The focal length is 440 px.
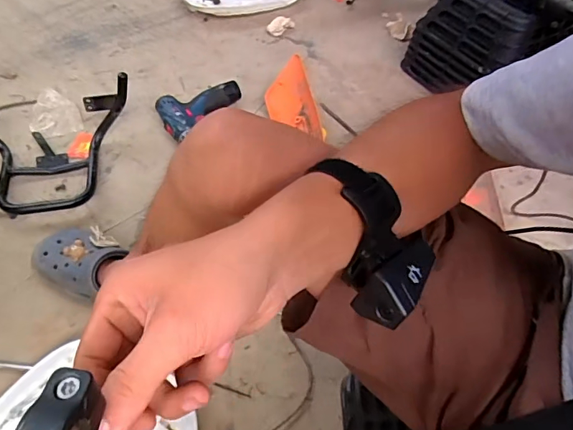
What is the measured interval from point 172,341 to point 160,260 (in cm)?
4.3

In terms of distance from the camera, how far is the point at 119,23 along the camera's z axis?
1081 mm

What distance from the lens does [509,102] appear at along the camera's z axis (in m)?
0.299

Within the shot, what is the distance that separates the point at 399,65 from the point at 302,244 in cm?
102.9

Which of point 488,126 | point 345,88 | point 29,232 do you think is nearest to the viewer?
point 488,126

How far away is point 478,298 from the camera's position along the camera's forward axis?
0.356 m

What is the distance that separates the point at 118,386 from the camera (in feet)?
0.614

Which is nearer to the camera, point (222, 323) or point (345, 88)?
point (222, 323)

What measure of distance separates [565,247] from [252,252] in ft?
2.799

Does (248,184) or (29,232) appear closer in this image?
(248,184)

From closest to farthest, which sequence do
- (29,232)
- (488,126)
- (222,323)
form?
(222,323) → (488,126) → (29,232)

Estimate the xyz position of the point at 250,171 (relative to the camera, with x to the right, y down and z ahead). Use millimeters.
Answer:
(-29, -33, 327)

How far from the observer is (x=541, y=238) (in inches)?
35.45

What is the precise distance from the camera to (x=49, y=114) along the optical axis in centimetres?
86.7

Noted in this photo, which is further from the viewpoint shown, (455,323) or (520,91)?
(455,323)

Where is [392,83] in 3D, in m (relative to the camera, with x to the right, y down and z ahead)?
(0.251, -0.323, 1.098)

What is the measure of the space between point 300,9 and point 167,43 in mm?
398

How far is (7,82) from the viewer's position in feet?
3.005

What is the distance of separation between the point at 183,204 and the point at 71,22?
3.080 ft

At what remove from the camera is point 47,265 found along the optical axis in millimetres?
655

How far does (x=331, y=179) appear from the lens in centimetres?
27.6

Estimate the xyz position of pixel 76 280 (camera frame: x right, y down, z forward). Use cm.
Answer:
(-32.2, 10.0, 64.4)

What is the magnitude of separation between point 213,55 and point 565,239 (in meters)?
0.845
